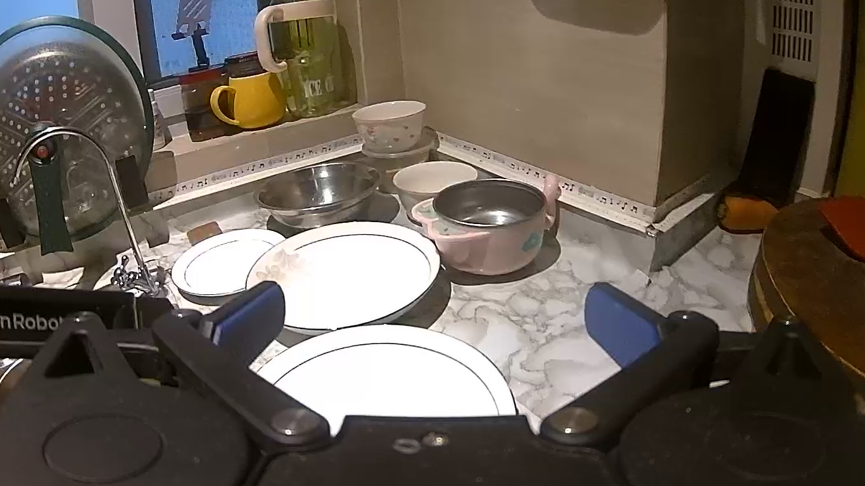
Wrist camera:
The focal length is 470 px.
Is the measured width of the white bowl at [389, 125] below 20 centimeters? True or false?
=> True
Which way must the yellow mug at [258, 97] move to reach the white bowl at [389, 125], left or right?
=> Right
